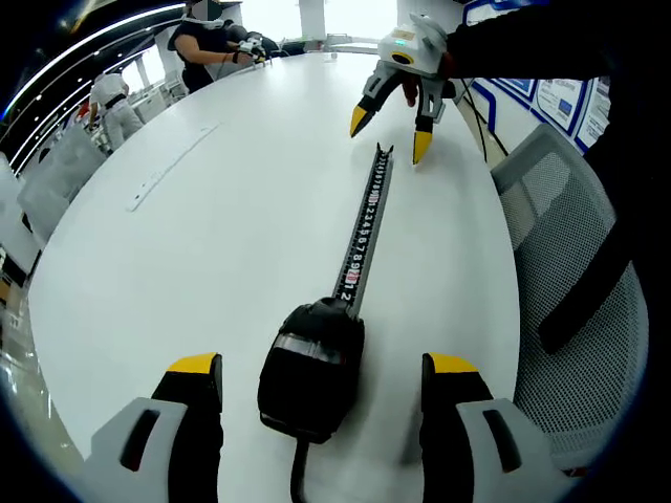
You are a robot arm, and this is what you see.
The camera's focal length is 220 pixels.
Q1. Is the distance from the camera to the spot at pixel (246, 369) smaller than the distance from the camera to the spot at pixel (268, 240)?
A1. Yep.

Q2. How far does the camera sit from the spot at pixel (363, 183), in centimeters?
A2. I'd say 27.4 centimeters.

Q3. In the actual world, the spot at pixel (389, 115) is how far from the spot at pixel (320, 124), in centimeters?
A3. 16.0 centimeters

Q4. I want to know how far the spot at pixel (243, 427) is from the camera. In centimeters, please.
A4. It's 13.2 centimeters away.

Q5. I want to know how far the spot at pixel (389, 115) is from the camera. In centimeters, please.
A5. Close to 40.3 centimeters.

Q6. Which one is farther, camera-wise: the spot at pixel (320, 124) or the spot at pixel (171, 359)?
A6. Farther: the spot at pixel (320, 124)

